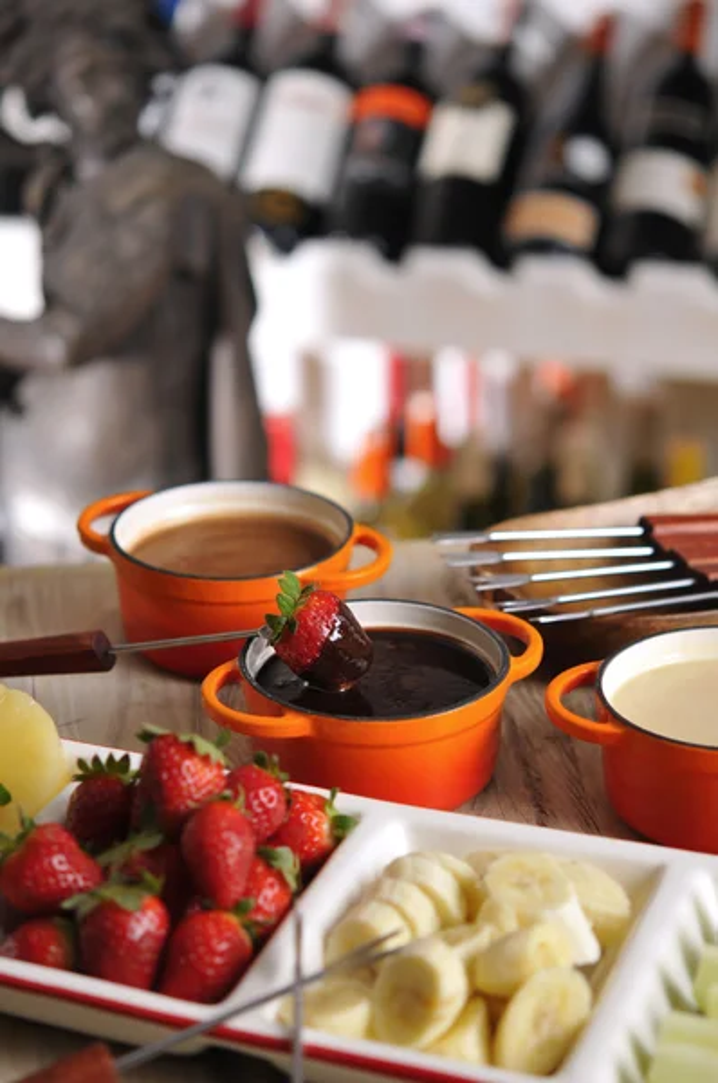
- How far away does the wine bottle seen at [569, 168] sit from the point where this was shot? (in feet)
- About 6.4 ft
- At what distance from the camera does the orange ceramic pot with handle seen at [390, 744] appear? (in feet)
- About 3.5 ft
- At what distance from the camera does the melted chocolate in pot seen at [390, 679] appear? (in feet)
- About 3.6 ft
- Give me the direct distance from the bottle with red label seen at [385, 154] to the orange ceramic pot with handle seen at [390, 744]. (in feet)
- About 3.4 ft
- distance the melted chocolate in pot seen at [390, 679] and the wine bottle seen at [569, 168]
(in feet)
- About 3.1 ft
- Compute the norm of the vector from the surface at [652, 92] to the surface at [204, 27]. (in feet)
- About 1.4 ft
